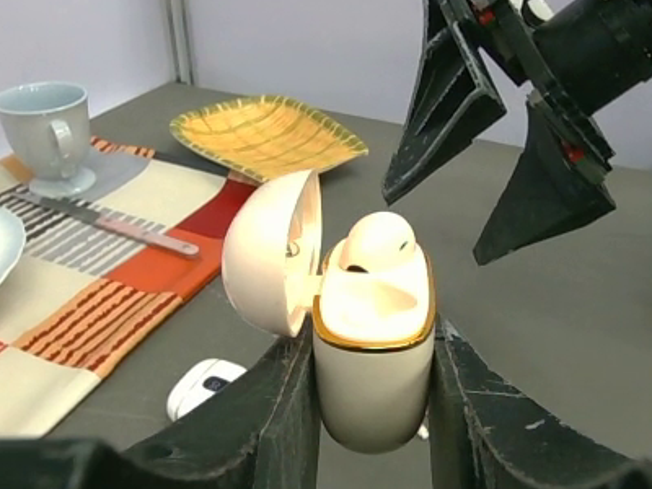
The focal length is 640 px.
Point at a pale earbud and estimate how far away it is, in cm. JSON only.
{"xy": [382, 240], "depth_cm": 13.3}
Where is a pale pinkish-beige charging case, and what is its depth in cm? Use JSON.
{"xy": [367, 299], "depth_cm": 11.8}
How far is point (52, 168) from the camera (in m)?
0.619
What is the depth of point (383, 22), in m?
0.826
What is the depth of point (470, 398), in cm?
9.5
